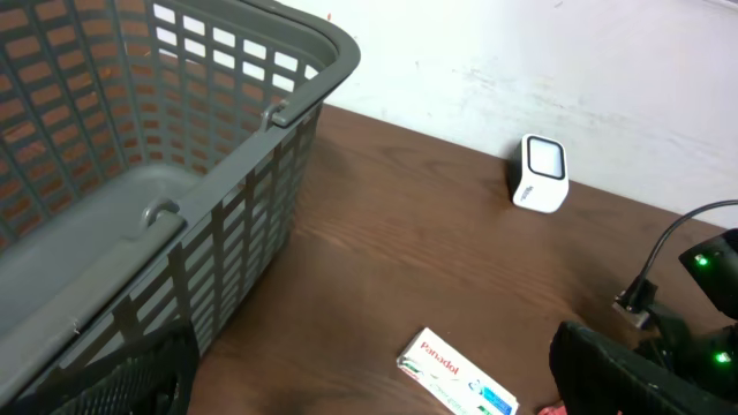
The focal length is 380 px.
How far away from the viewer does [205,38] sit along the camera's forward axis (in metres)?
0.378

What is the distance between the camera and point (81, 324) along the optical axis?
0.410ft

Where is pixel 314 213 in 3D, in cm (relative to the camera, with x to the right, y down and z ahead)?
(-8.4, 0.9, 55.1)

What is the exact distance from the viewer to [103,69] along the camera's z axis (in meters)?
0.399

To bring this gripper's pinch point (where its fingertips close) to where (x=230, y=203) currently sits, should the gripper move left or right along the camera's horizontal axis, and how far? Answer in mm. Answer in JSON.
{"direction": "left", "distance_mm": 87}

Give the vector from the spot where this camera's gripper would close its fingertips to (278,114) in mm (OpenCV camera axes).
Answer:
(-57, -91, 135)

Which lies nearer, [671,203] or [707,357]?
[707,357]

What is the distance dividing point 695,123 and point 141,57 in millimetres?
853

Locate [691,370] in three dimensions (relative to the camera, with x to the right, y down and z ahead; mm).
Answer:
(300, 153, 348)

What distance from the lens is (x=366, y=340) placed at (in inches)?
17.05

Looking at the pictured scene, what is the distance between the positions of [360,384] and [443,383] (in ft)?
0.290

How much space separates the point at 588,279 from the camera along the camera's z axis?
1.901 ft

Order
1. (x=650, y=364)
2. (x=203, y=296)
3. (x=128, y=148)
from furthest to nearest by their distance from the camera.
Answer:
(x=128, y=148) > (x=203, y=296) > (x=650, y=364)

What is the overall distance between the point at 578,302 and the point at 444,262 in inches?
8.10

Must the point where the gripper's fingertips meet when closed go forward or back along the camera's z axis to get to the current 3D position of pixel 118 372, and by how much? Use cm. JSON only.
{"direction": "back", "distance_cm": 2.5}

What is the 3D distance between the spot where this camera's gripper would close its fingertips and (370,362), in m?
0.350

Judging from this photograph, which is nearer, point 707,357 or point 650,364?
point 650,364

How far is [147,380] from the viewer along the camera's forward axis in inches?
3.09

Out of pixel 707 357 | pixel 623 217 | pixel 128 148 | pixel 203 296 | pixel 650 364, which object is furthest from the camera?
pixel 623 217

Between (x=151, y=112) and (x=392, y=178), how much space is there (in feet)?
1.198

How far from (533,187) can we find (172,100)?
1.822 ft

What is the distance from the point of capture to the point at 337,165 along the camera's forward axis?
2.091ft

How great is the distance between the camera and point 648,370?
0.221ft

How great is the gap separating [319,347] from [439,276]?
195 millimetres

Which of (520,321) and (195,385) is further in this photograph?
(520,321)

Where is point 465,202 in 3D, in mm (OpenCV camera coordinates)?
(160, -9, 641)

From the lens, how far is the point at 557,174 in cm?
64.3
